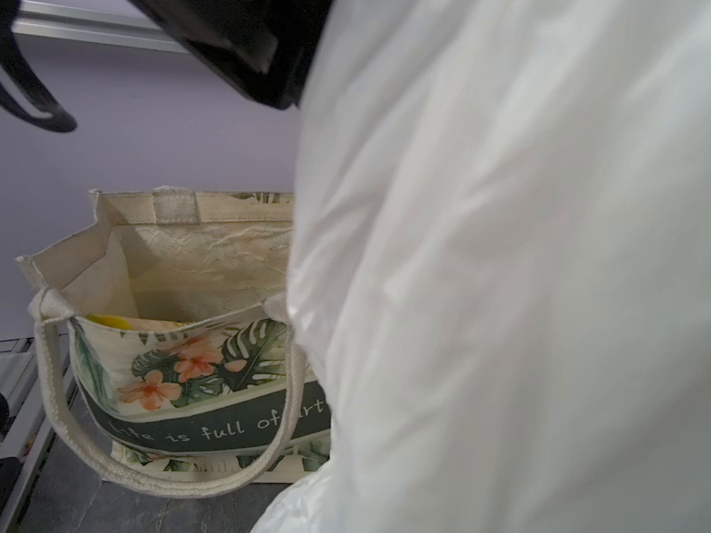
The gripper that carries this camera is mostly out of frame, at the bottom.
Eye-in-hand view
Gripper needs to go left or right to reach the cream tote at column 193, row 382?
left
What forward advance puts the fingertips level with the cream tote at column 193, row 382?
179 mm
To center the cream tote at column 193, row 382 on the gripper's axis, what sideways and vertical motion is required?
151 mm to the left and 103 mm down
